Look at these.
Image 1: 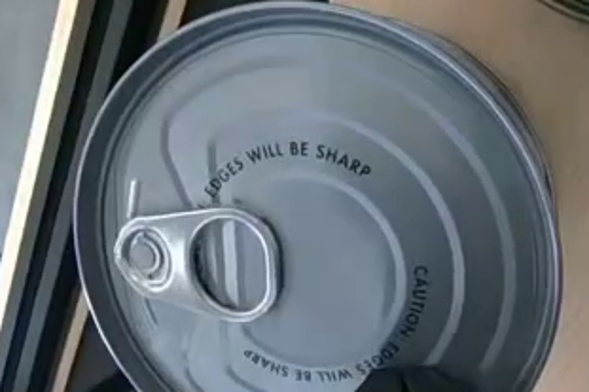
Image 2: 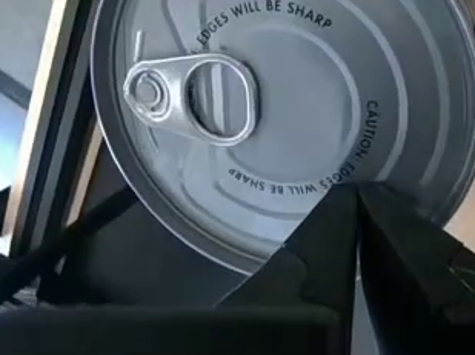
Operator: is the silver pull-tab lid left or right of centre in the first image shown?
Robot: Left.
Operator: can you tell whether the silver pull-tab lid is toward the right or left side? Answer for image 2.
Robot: Left.
